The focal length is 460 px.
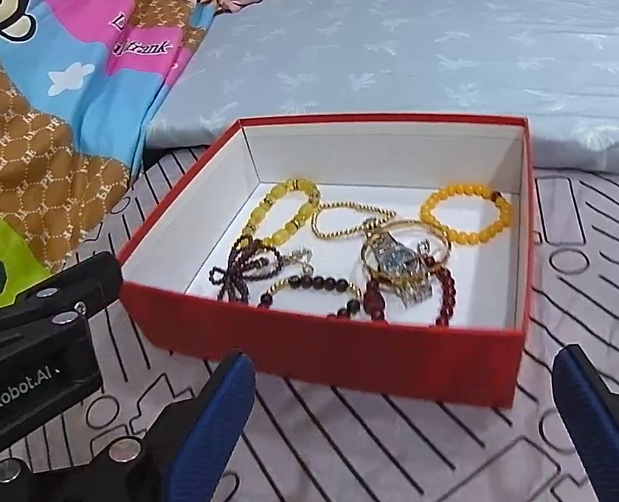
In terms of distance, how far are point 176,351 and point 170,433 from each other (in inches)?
8.14

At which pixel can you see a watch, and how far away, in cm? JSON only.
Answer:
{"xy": [398, 262], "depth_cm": 27.9}

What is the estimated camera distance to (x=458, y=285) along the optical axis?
26.9cm

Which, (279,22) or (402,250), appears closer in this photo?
(402,250)

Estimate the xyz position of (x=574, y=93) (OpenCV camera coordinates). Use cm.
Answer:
(23.2, -14.3, 34.3)

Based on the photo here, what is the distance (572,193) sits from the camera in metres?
0.300

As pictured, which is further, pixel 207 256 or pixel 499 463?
pixel 207 256

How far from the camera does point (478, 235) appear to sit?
29.1 cm

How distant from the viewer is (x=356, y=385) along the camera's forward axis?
230mm

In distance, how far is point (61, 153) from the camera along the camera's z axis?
1.498 feet

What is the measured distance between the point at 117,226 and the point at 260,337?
0.253 metres

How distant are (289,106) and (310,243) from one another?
164 mm

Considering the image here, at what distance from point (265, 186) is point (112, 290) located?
0.250 metres

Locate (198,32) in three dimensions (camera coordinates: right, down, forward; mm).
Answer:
(-198, -353, 683)

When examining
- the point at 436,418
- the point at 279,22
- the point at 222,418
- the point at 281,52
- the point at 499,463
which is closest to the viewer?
the point at 222,418

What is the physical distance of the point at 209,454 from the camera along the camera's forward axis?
0.093 metres

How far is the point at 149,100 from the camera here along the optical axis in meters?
0.503

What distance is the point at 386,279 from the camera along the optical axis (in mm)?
280
